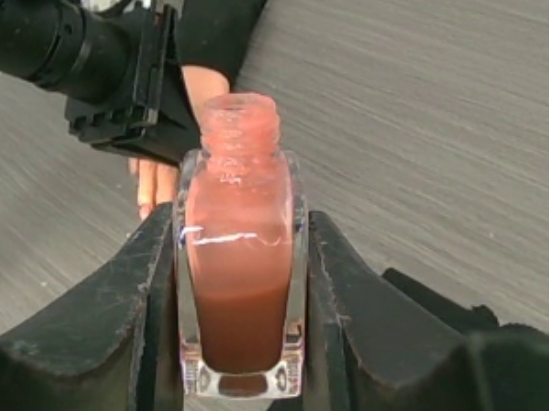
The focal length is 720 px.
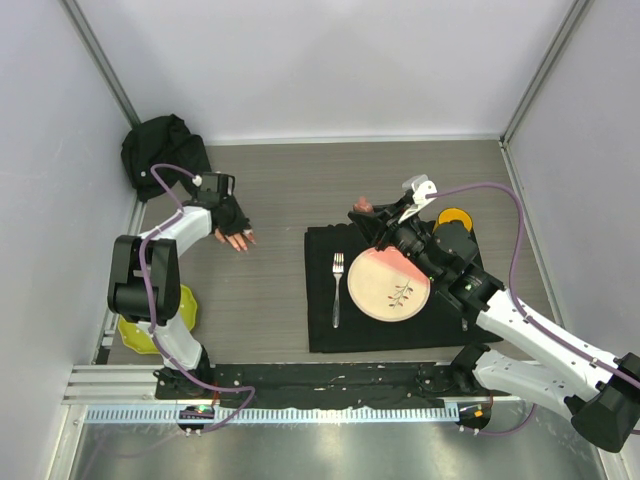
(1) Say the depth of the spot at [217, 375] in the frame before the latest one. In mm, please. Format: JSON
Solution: {"value_mm": 117}
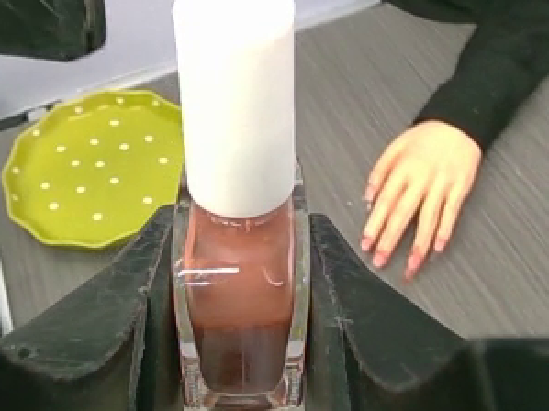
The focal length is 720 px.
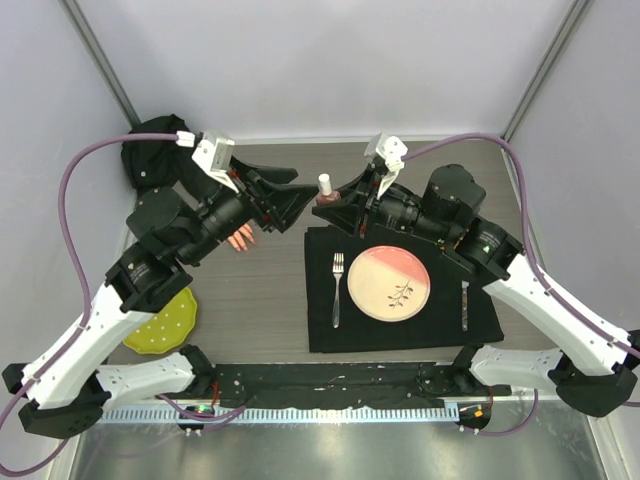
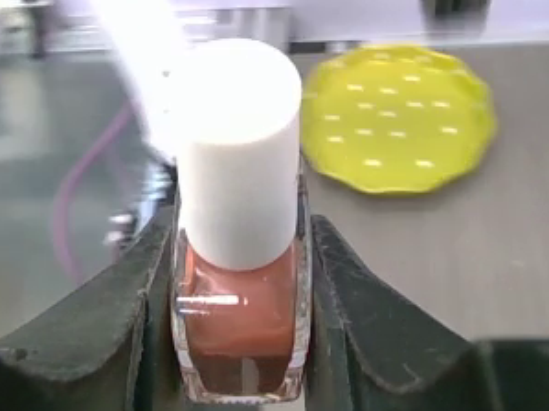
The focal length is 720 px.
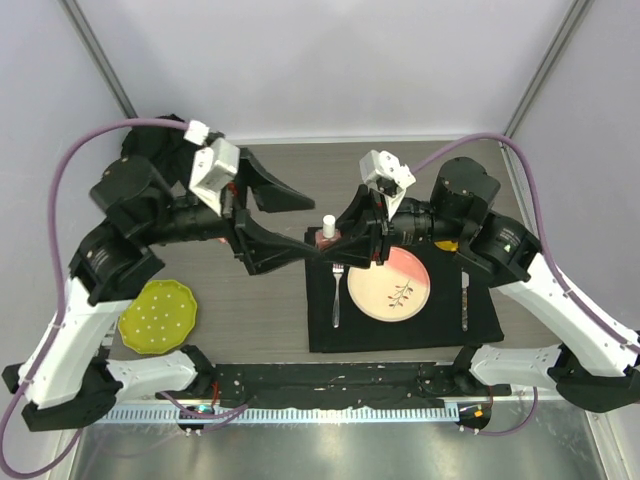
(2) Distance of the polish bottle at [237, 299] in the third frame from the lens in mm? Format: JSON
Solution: {"value_mm": 106}
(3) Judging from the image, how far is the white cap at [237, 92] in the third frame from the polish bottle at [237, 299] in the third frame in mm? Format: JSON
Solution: {"value_mm": 31}
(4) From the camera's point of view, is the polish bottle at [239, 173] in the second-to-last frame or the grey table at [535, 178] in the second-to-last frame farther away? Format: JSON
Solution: {"value": "grey table"}
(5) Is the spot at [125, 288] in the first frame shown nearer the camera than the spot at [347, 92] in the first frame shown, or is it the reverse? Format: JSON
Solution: {"value": "spot at [125, 288] in the first frame shown"}
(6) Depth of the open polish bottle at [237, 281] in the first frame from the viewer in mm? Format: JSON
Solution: {"value_mm": 106}
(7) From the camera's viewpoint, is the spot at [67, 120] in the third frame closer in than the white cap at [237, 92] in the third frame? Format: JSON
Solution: {"value": false}
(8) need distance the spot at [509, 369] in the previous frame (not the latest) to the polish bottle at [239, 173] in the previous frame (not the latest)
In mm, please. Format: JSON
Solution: {"value_mm": 50}
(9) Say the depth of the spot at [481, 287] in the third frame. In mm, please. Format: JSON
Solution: {"value_mm": 612}
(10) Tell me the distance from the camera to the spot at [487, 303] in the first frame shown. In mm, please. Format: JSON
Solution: {"value_mm": 466}
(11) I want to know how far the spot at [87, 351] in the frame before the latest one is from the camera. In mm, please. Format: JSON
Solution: {"value_mm": 75}
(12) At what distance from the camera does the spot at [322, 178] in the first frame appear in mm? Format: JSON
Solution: {"value_mm": 559}
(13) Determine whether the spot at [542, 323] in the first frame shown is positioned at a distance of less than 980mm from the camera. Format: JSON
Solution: {"value": true}
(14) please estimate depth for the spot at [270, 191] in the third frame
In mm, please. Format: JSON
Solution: {"value_mm": 105}
